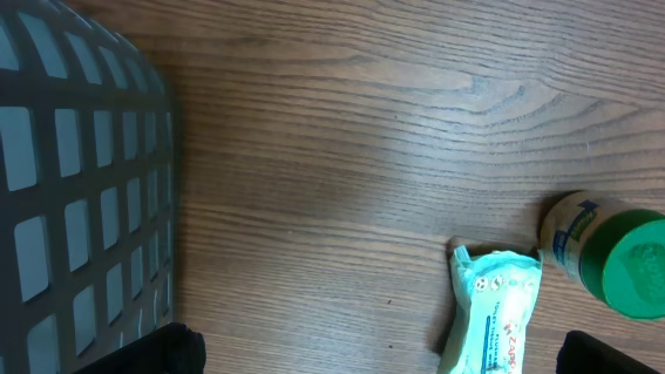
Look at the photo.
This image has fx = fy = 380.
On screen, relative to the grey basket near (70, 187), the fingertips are lower.
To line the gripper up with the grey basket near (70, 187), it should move 4.3in left and 0.8in up.
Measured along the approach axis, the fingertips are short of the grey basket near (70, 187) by 2.1in.
